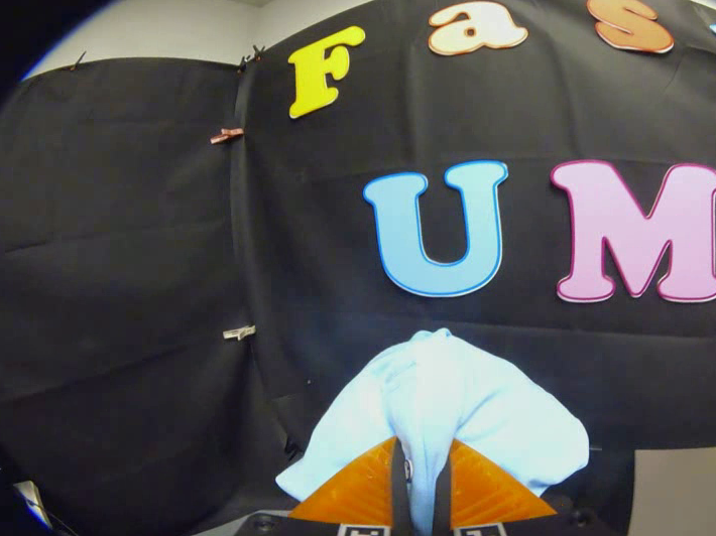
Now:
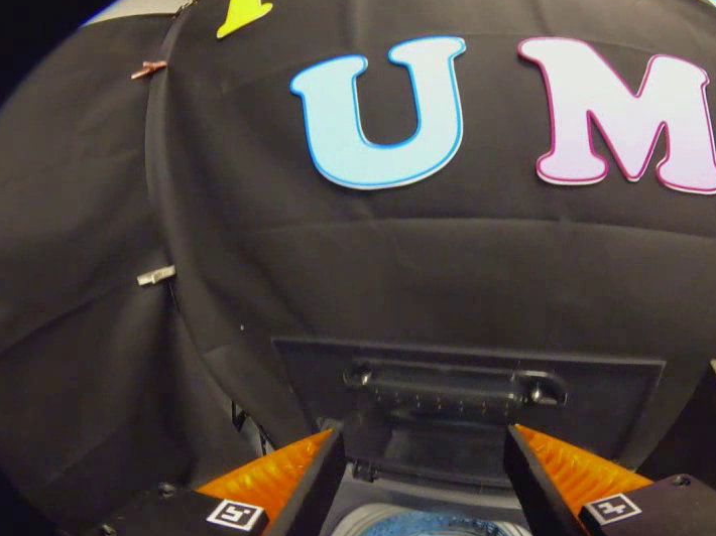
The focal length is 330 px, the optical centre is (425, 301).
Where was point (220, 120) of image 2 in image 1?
[301, 212]
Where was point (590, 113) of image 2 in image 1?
[605, 239]
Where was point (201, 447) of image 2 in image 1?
[250, 471]
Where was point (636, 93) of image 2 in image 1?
[648, 214]
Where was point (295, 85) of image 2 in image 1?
[368, 193]
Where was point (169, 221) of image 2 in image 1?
[254, 290]
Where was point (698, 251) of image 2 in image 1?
[688, 350]
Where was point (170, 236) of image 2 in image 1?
[254, 302]
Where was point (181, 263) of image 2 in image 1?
[263, 328]
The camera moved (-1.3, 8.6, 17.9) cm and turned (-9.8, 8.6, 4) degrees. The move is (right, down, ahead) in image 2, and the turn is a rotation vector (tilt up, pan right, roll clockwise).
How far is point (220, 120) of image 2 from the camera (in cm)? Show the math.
Same point in image 1: (301, 212)
Lens distortion: too large to triangulate
Estimated depth: about 52.0 cm
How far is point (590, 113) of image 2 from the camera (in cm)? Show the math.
Same point in image 1: (605, 239)
Lens distortion: too large to triangulate
Estimated depth: about 38.9 cm
